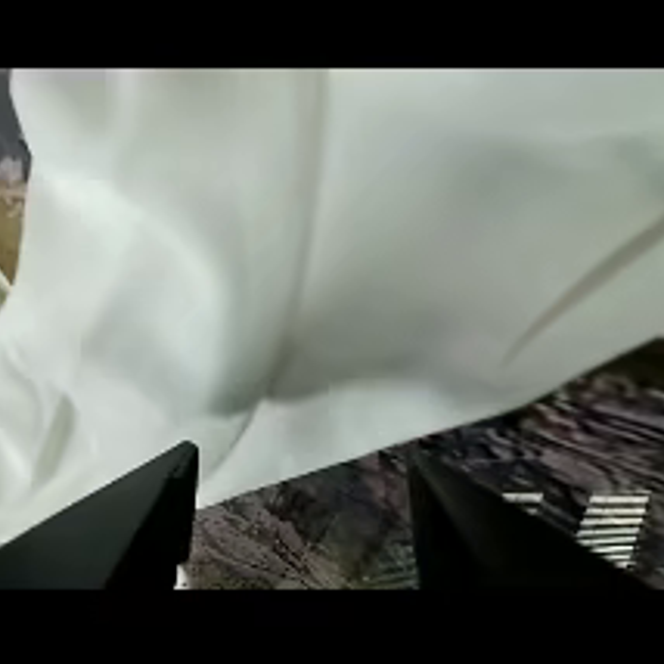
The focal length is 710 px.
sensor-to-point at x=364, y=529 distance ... 214 mm
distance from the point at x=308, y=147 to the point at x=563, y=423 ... 80 mm
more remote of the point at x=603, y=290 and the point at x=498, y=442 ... the point at x=498, y=442
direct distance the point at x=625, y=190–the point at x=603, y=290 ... 19 mm
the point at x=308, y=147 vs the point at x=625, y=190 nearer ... the point at x=625, y=190
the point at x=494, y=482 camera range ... 176 mm
